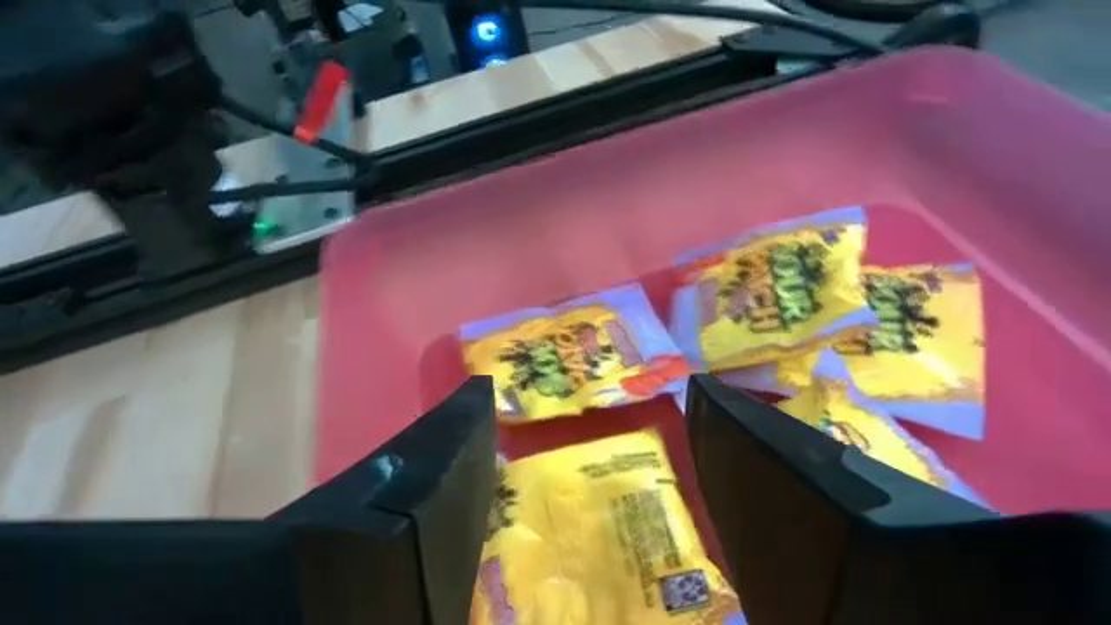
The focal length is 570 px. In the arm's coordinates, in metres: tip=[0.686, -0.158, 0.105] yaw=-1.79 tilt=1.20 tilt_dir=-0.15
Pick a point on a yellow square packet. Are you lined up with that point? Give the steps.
Yellow square packet: at (599, 523)
Going straight down, the gripper lands at: (643, 590)
Error right in the picture ≈ -0.009 m
Error up in the picture ≈ 0.009 m
Picture right, in the arm's axes = (cos(yaw), sin(yaw)) = (cos(-1.79), sin(-1.79)) = (-0.217, -0.976)
Picture up, in the arm's axes = (-sin(yaw), cos(yaw)) = (0.976, -0.217)
Move = error right * picture right + error up * picture up = -0.009 * (-0.217, -0.976) + 0.009 * (0.976, -0.217) = (0.011, 0.007) m
Target = tip + move = (0.686, -0.158) + (0.011, 0.007) = (0.697, -0.151) m
Length of the move = sqrt(0.011^2 + 0.007^2) = 0.013 m
Lined up (within 0.02 m)? 0.013 < 0.02, so yes
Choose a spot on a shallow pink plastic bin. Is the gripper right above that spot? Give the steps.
Shallow pink plastic bin: at (972, 122)
Going straight down, the gripper lands at: (643, 590)
Error right in the picture ≈ 0.146 m
Error up in the picture ≈ 0.138 m
Picture right, in the arm's axes = (cos(yaw), sin(yaw)) = (cos(-1.79), sin(-1.79)) = (-0.217, -0.976)
Picture up, in the arm's axes = (-sin(yaw), cos(yaw)) = (0.976, -0.217)
Move = error right * picture right + error up * picture up = 0.146 * (-0.217, -0.976) + 0.138 * (0.976, -0.217) = (0.103, -0.172) m
Target = tip + move = (0.686, -0.158) + (0.103, -0.172) = (0.789, -0.330) m
Length of the move = sqrt(0.103^2 + (-0.172)^2) = 0.200 m
Lined up (within 0.02 m)? 0.200 >= 0.02, so no
